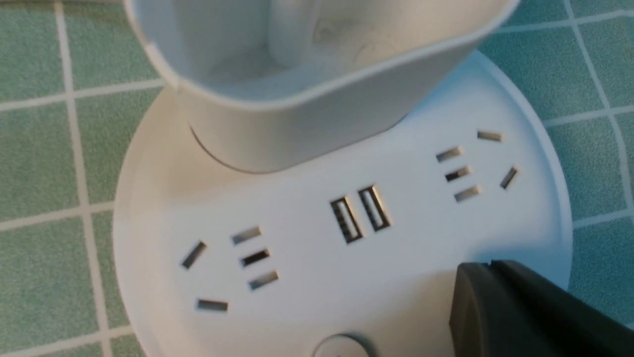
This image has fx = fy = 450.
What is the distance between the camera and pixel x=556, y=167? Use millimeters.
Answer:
131 mm
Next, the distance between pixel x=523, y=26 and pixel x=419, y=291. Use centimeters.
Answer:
11.2 cm
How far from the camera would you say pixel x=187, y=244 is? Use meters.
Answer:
0.112 m
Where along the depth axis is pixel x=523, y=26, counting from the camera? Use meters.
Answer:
0.167 m
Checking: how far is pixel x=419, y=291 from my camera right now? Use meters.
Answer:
0.117 m
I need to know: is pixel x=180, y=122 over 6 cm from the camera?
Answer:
yes
